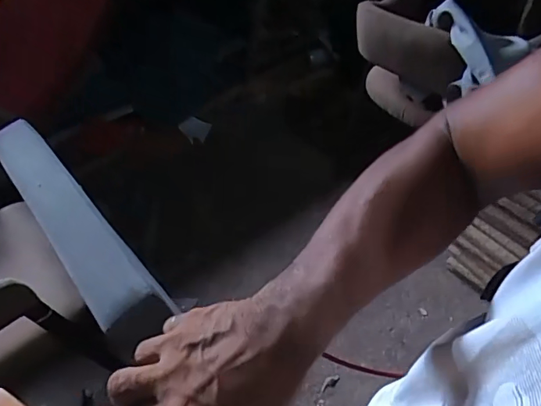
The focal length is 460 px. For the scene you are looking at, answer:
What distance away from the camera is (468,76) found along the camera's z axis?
40.97 inches

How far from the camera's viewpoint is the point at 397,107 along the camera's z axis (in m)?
1.379

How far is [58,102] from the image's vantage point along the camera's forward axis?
1.705 m

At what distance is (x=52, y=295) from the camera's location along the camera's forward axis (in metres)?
0.997

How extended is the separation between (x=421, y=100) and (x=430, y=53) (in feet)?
0.714

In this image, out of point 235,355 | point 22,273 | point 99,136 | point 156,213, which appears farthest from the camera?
point 99,136

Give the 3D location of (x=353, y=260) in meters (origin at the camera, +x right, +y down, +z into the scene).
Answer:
(0.059, 0.041, 0.325)

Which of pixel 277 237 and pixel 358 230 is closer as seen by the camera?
pixel 358 230

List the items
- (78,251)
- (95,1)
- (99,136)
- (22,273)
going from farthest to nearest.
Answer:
1. (99,136)
2. (95,1)
3. (22,273)
4. (78,251)

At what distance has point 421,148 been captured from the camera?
0.354 m

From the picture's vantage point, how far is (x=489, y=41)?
1.038 m

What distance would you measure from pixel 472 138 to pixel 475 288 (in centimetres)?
111.8

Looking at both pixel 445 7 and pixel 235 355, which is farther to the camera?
pixel 445 7

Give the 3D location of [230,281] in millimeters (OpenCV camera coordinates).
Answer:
(-128, 251, 1472)

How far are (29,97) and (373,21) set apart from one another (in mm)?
1194

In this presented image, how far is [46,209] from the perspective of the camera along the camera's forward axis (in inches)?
40.17

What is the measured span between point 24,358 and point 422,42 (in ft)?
3.713

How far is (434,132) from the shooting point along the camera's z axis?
0.354m

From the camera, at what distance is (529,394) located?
0.238 m

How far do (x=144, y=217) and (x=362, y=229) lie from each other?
116.4 centimetres

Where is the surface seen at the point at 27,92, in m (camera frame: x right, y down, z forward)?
(-0.840, -0.383, 1.598)

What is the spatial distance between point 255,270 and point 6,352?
75.4 cm

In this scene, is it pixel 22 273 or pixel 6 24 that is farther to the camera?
pixel 6 24
